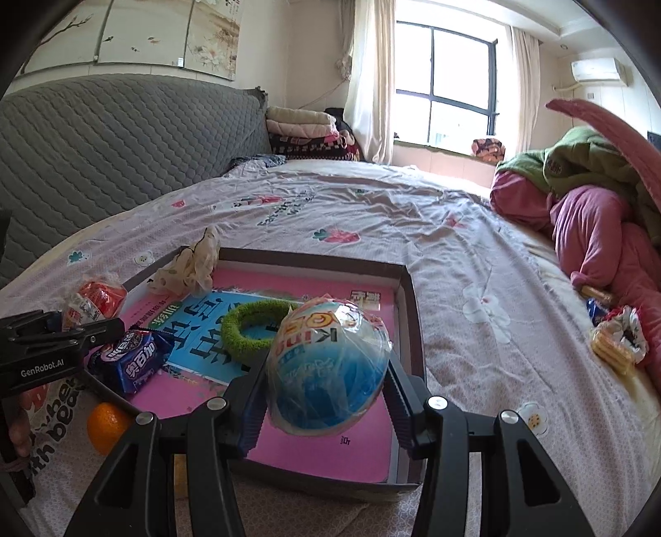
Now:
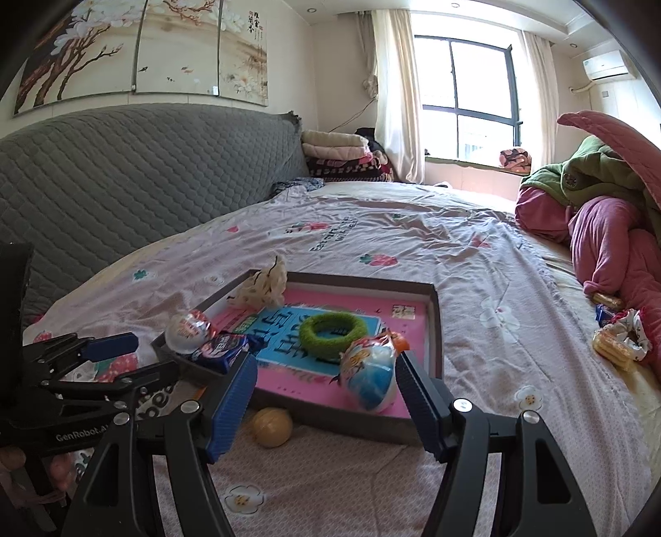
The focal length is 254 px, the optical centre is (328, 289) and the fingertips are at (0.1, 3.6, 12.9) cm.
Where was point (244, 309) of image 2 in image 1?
[166, 294]
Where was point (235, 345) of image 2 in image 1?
[137, 345]
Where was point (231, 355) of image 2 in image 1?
[128, 359]
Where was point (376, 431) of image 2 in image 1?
[322, 490]
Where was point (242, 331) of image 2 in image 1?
[158, 324]
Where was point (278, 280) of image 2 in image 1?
[206, 257]
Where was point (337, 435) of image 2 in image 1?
[266, 488]
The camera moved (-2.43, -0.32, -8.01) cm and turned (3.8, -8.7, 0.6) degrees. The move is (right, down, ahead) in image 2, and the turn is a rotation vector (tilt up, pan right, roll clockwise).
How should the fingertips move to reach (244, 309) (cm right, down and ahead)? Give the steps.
In image 1: (166, 294)
Lens distortion: too large to triangulate
Estimated depth ≈ 36.5 cm
Right of the camera ≈ -12.6 cm
Down from the camera ≈ 3.0 cm
From the fingertips = (right, down, depth) - fingertips = (-12.6, 3.0, 36.5) - (0.1, 3.6, 12.9) = (-12.7, -0.6, 23.6) cm
Between the fingers? no
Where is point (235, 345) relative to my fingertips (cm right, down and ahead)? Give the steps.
In image 1: (137, 345)
Lens distortion: too large to triangulate
Estimated depth ≈ 24.6 cm
Right of the camera ≈ -9.6 cm
Down from the camera ≈ 5.8 cm
From the fingertips = (right, down, depth) - fingertips = (-9.6, 5.8, 24.6) - (0.1, 3.6, 12.9) = (-9.7, 2.2, 11.7) cm
Between the fingers? no
